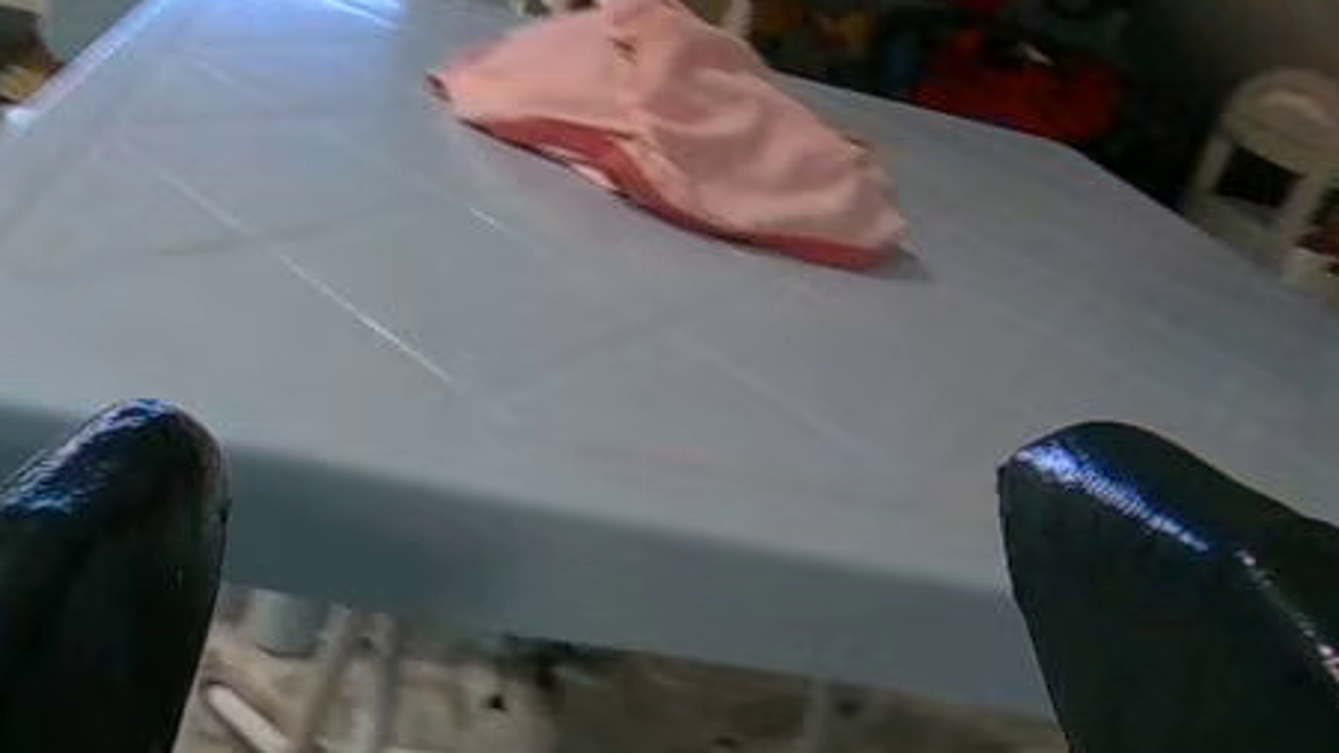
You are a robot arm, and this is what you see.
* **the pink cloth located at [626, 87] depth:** 54.1 cm
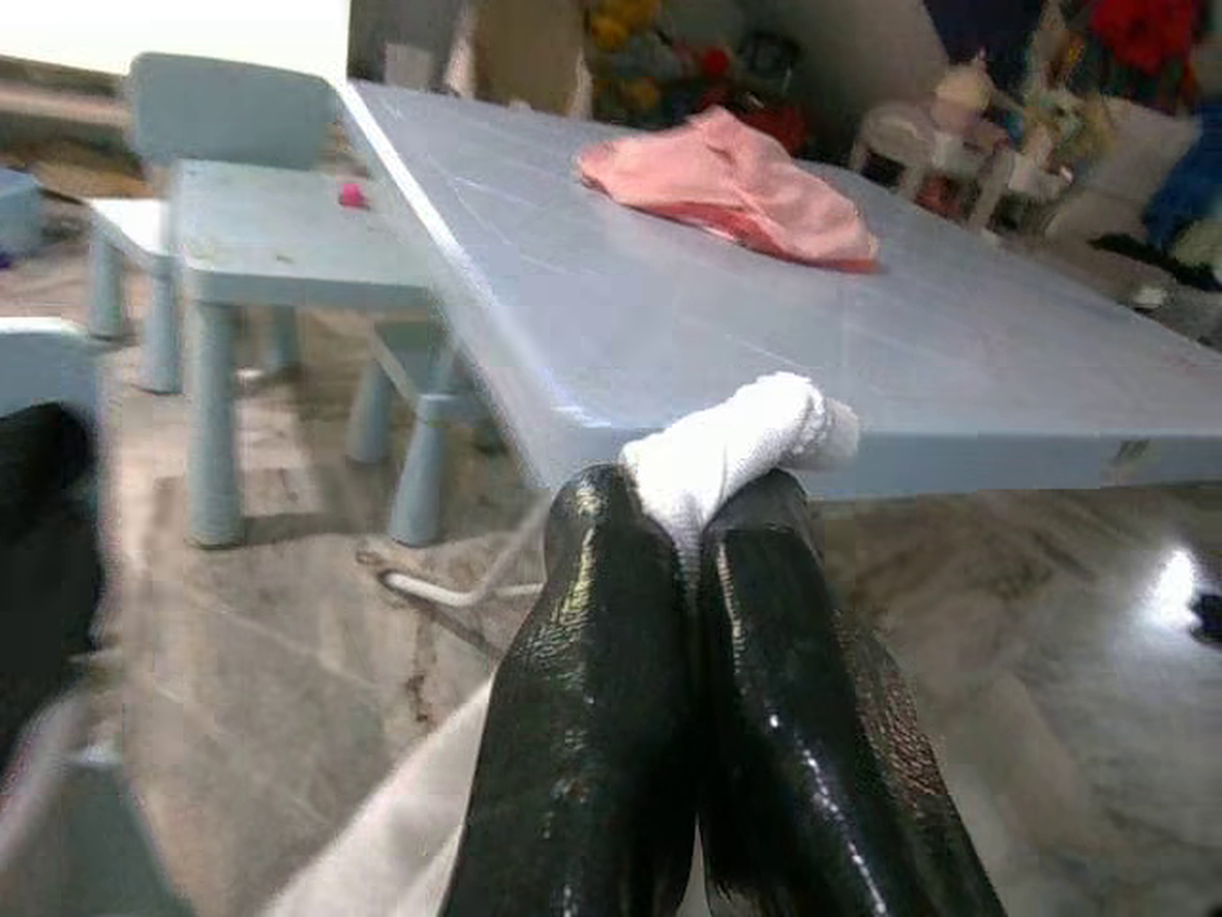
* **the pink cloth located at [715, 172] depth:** 63.6 cm
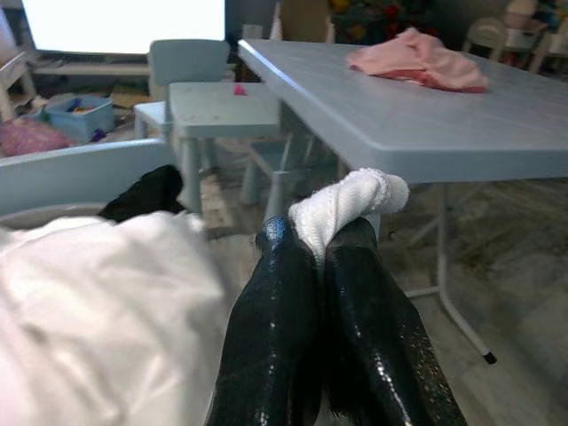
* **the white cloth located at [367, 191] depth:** 8.8 cm
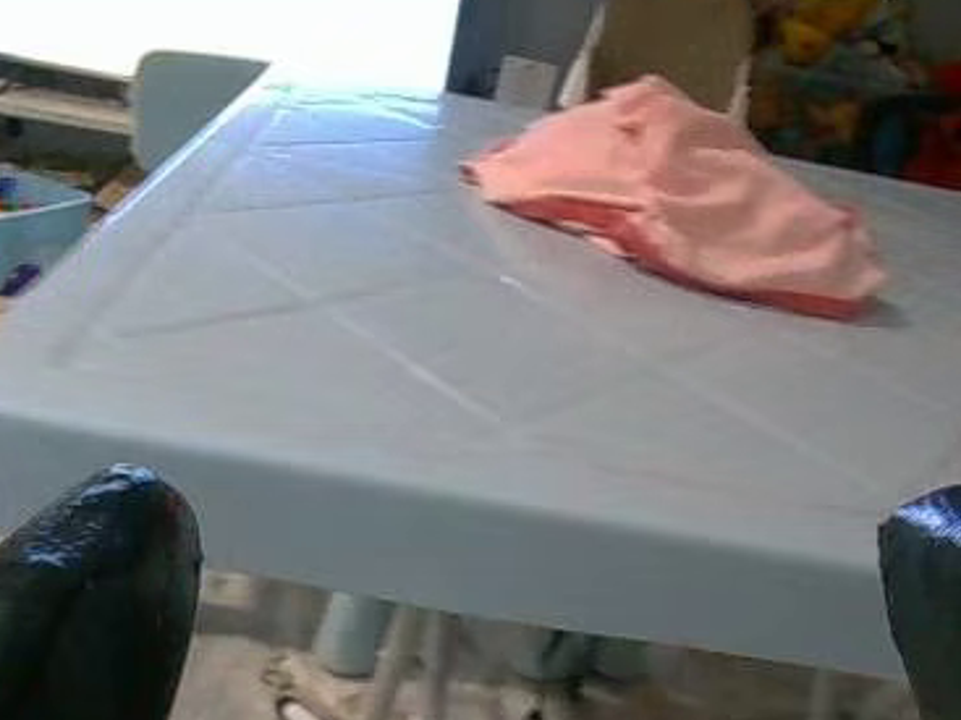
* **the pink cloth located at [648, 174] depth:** 56.1 cm
